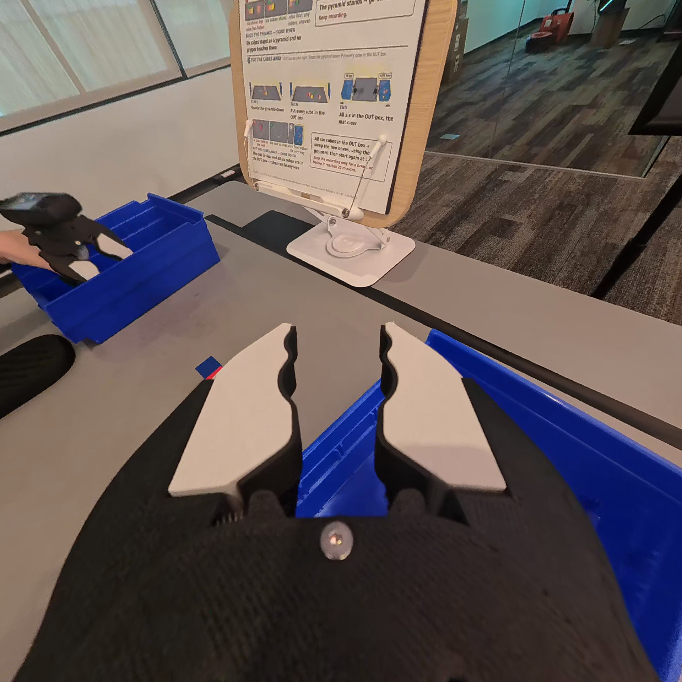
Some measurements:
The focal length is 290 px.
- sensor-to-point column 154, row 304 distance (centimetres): 53.1
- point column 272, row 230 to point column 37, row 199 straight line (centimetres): 37.4
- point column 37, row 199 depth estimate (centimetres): 37.1
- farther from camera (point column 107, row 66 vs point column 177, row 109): point column 177, row 109
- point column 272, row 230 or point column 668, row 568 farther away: point column 272, row 230
